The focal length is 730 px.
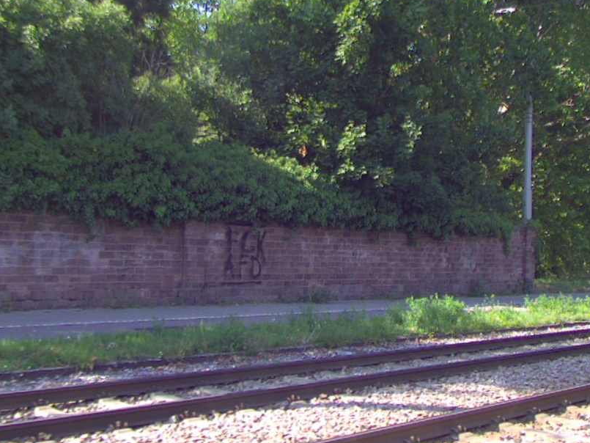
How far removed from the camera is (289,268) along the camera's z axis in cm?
1898

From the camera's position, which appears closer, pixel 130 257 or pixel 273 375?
pixel 273 375

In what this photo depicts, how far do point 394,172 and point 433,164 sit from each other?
525 cm

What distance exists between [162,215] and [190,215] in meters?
1.00

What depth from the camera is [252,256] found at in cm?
1819

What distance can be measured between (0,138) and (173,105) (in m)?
4.50

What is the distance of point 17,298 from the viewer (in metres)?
14.1

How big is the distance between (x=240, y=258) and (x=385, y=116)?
570cm

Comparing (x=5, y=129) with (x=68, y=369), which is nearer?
(x=68, y=369)

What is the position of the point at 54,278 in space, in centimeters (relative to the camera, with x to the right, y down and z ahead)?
(-495, 112, 1470)

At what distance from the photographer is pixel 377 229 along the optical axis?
2117 cm

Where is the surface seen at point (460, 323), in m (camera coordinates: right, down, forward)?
(3.26, 1.93, 14.48)

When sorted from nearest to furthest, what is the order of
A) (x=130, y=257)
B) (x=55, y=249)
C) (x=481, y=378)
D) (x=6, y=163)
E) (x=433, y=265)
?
(x=481, y=378) → (x=6, y=163) → (x=55, y=249) → (x=130, y=257) → (x=433, y=265)

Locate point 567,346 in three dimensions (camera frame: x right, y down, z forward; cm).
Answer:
(474, 211, 1286)

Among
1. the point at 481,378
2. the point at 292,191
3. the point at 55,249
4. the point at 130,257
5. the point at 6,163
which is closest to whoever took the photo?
the point at 481,378

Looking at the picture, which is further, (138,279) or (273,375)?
(138,279)

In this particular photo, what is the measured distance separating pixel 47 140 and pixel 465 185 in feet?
45.6

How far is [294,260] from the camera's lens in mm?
19130

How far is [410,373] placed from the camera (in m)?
8.39

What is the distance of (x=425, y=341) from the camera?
1278cm

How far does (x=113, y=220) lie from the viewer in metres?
15.6

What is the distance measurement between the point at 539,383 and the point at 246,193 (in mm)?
10134

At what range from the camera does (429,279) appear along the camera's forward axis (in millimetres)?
22382
